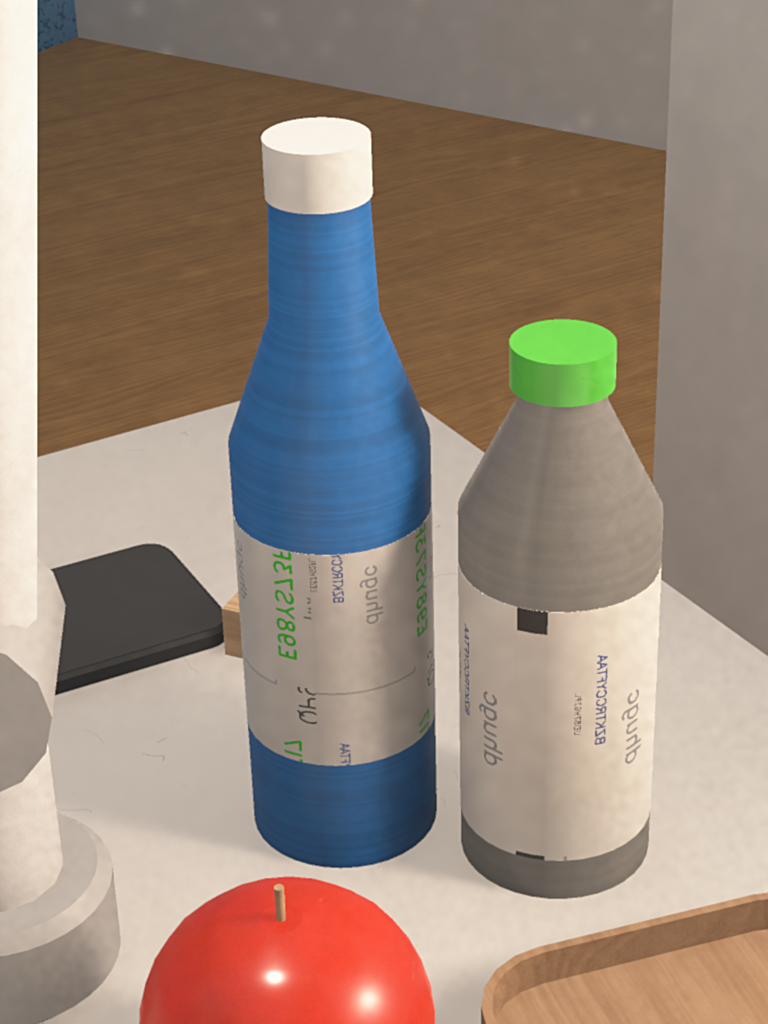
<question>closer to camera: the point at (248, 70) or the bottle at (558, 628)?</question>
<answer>The bottle at (558, 628)</answer>
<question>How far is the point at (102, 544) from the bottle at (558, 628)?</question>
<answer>Approximately 0.30 m</answer>
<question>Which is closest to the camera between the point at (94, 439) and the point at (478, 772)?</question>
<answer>The point at (478, 772)</answer>
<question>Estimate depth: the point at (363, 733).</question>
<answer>Approximately 0.64 m</answer>
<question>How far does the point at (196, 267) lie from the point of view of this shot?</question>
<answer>Approximately 3.26 m</answer>
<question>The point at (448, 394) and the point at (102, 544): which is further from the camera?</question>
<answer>The point at (448, 394)</answer>
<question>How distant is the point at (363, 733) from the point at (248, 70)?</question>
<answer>Approximately 3.60 m</answer>
